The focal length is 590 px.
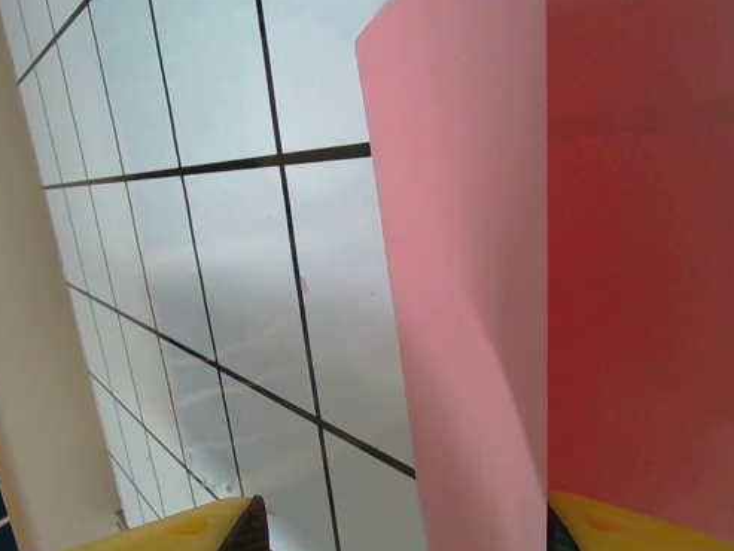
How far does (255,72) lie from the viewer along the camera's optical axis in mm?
209

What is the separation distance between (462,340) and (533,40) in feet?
0.228

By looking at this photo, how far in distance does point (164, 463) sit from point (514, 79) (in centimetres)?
43.6

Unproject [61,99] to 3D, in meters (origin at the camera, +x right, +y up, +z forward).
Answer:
(-0.230, 0.133, 0.454)

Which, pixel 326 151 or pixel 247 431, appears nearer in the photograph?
pixel 326 151

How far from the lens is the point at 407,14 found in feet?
0.464

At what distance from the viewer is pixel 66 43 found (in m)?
0.405

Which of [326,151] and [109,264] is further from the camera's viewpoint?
[109,264]

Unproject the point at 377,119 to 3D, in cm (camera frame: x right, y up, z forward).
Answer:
(0.3, 4.1, 15.8)

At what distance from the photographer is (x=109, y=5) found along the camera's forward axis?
317 mm

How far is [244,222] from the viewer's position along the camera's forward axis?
24.1cm

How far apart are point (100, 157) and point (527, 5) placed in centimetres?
35.6

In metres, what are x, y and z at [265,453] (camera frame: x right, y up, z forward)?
(-0.049, -0.086, 0.280)

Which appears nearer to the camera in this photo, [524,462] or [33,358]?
[524,462]

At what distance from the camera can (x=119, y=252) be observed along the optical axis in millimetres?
419

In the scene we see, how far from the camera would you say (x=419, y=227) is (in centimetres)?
15.1

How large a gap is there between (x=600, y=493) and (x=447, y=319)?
0.177 ft

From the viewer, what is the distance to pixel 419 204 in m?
0.150

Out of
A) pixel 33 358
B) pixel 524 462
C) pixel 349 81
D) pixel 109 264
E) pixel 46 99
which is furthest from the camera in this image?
pixel 33 358

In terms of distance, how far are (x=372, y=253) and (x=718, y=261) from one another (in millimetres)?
98

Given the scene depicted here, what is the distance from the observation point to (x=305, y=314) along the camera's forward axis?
218mm

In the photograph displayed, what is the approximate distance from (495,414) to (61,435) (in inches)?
27.04

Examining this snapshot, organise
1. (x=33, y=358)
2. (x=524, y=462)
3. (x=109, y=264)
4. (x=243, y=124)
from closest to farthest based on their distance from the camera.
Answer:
(x=524, y=462), (x=243, y=124), (x=109, y=264), (x=33, y=358)
